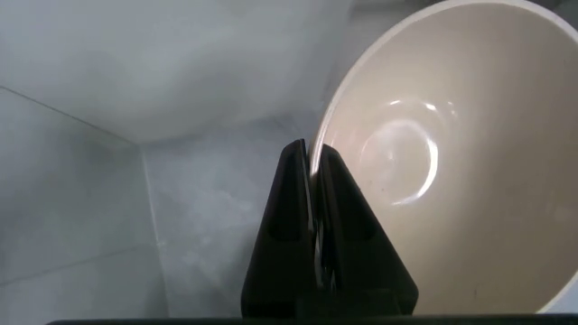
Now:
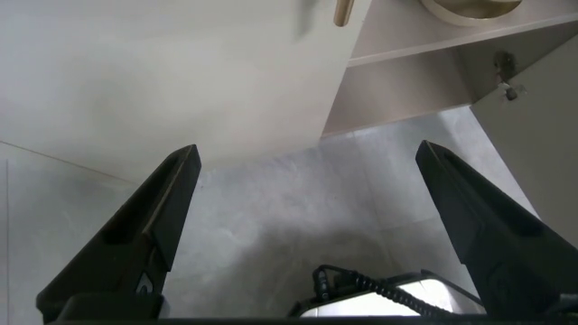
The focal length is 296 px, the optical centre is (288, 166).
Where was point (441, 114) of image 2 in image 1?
hidden
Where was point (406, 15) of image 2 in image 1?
out of view
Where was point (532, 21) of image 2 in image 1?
out of view
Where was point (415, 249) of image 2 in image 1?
hidden
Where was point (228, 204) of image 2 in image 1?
[228, 167]
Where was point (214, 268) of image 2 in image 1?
[213, 231]
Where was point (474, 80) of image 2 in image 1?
hidden
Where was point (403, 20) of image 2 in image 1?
out of view
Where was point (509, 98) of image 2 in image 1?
hidden
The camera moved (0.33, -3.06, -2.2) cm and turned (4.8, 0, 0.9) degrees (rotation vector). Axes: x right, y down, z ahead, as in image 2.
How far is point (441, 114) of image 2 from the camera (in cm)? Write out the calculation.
Match in image 1: hidden, so can't triangulate
Depth by eye ~ 82.3 cm
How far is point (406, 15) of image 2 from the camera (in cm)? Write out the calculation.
Match in image 1: out of view, so can't triangulate
Depth by eye ~ 39.9 cm
